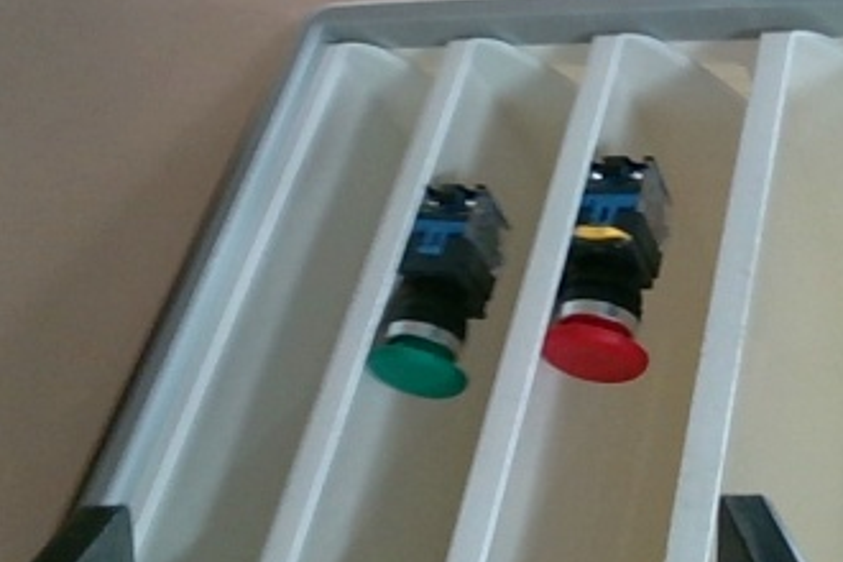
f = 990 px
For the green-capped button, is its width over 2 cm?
Yes
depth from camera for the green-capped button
36.0 cm
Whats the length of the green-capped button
8.4 cm
